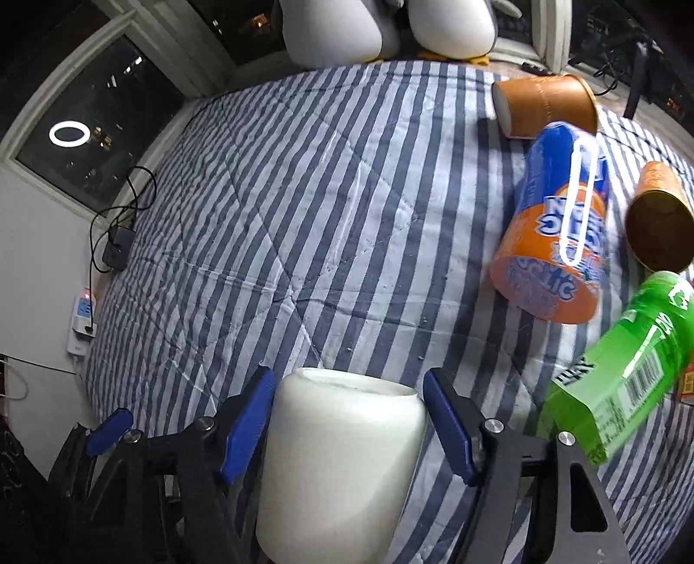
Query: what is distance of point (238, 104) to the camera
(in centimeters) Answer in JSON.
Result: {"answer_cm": 32.6}
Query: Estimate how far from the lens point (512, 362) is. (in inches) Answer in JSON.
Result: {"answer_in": 5.4}
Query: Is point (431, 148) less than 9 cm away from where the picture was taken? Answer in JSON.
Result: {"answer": false}
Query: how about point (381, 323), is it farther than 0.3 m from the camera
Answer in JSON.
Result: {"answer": false}
